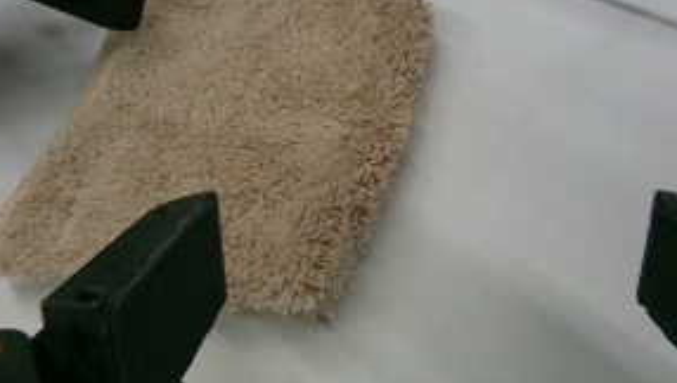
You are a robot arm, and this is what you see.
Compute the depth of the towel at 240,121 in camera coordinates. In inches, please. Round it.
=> approx. 7 inches
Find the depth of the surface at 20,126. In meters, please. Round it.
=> approx. 0.23 meters
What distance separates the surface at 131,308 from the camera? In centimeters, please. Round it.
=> approx. 7 centimeters
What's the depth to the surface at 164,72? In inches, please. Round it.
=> approx. 8 inches
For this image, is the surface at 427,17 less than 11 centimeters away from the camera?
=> nope
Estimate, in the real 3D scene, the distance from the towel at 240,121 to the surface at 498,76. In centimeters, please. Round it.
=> approx. 9 centimeters
